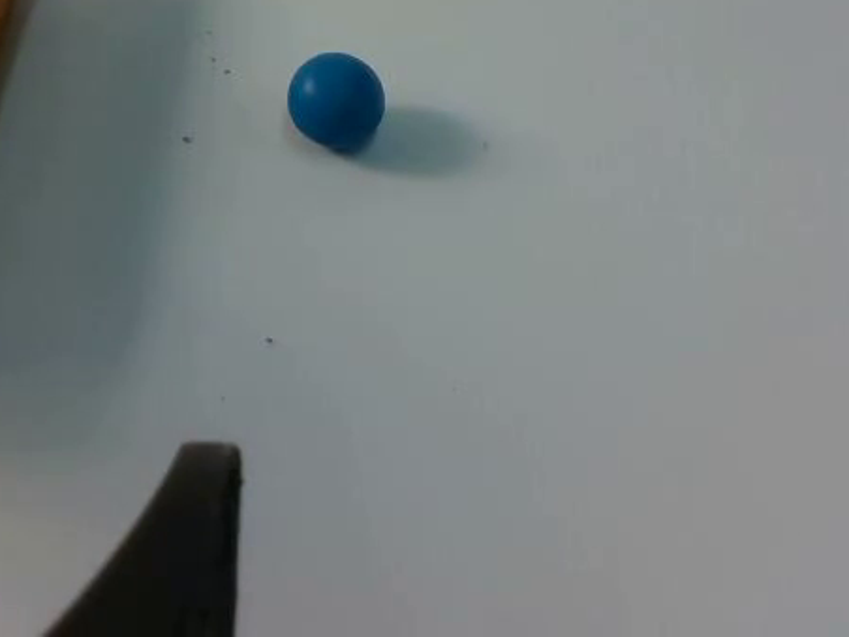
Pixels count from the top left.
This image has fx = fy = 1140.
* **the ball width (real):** 4.3 centimeters
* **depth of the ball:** 48.2 centimeters
